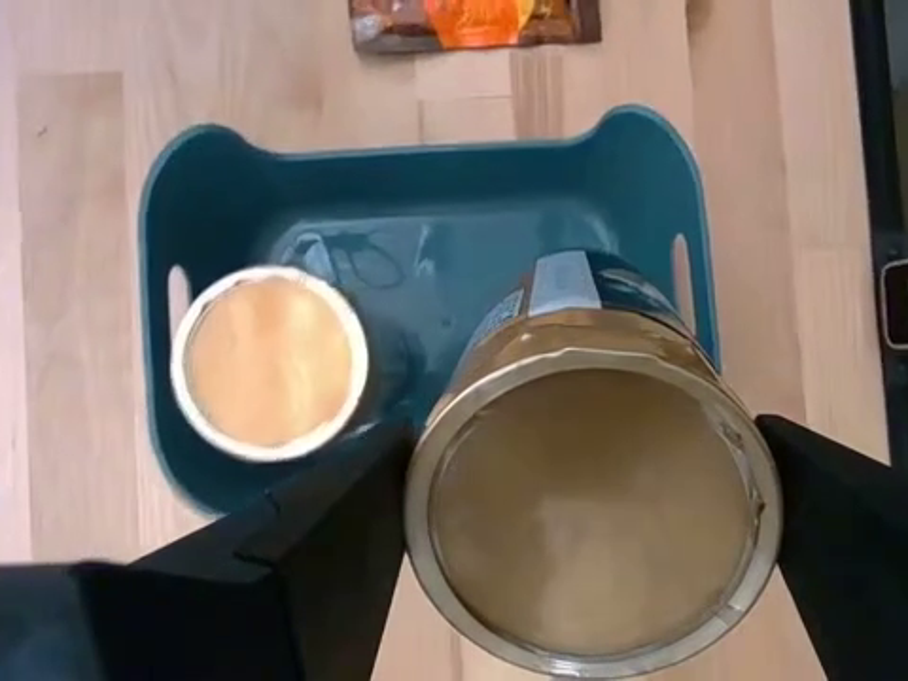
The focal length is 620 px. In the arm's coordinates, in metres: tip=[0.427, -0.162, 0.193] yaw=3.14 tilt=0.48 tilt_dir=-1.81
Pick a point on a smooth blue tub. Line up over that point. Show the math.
Smooth blue tub: pixel (216, 190)
Going straight down, the gripper lands at: (579, 453)
Error right in the picture ~ -0.115 m
Error up in the picture ~ 0.094 m
Picture right, in the arm's axes = (cos(yaw), sin(yaw)) = (cos(3.14), sin(3.14)) = (-1.000, 0.002)
Picture up, in the arm's axes = (-sin(yaw), cos(yaw)) = (-0.002, -1.000)
Move = error right * picture right + error up * picture up = -0.115 * (-1.000, 0.002) + 0.094 * (-0.002, -1.000) = (0.115, -0.094) m
Target = tip + move = (0.427, -0.162) + (0.115, -0.094) = (0.542, -0.256) m
Length of the move = sqrt(0.115**2 + (-0.094)**2) = 0.149 m
Lined up to begin with (within 0.02 m)? 0.149 >= 0.02, so no
